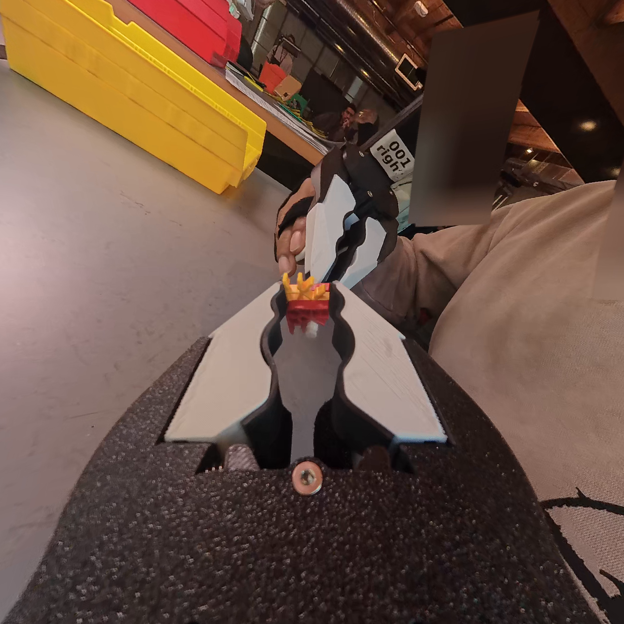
Question: From this vantage point, how far off is the point at <591, 469>?
(A) 10cm
(B) 17cm
Answer: B

Question: Compute the depth of the point at <604, 352> in camera coordinates.
(A) 40cm
(B) 27cm
(C) 19cm
Answer: C

Question: is the point at <488, 435> nearer to camera compared to the point at <371, 3>
(A) No
(B) Yes
Answer: B

Question: camera to the point at <14, 528> distance pls
(A) 22cm
(B) 10cm
Answer: B

Question: Which one is closer to the lens, the point at <109, 128> or the point at <608, 409>, in this image?
(A) the point at <608, 409>
(B) the point at <109, 128>
Answer: A

Question: Judging from the image, how far is the point at <591, 469> from the point at <371, 3>?
(A) 346cm
(B) 749cm
(C) 74cm
(D) 160cm
Answer: B

